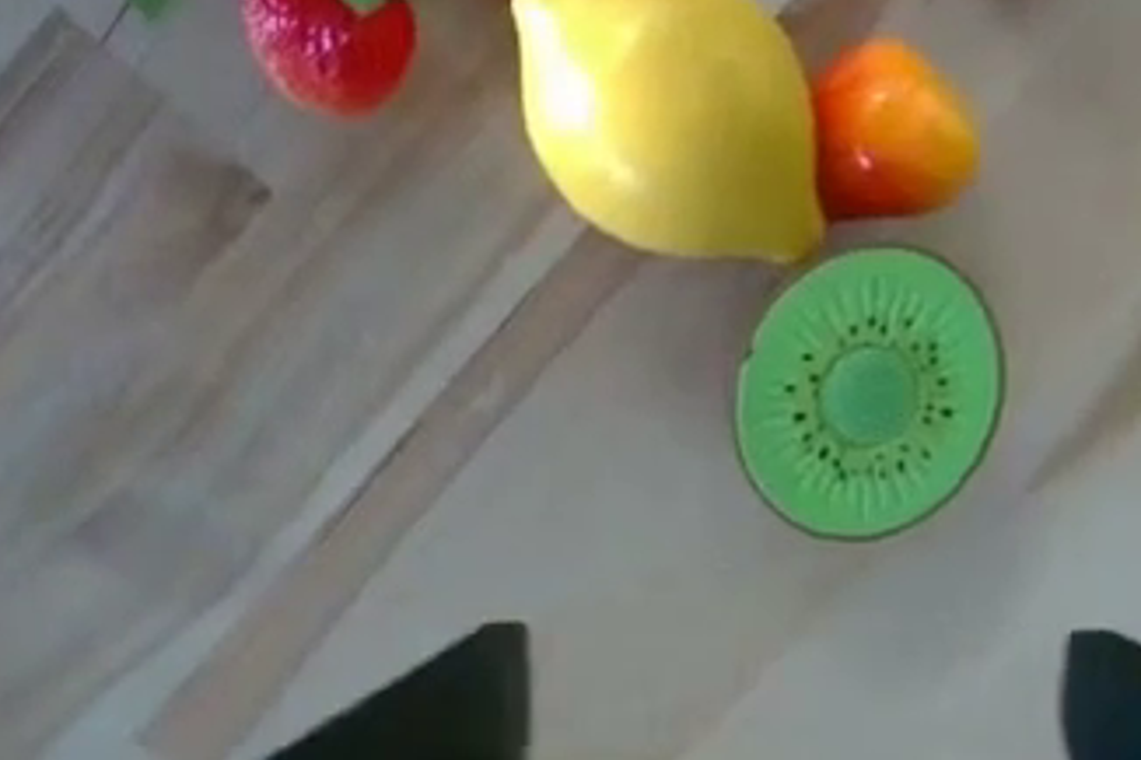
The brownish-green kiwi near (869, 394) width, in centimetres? 4.7 centimetres.
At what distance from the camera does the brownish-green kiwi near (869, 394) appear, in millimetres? 194 millimetres.
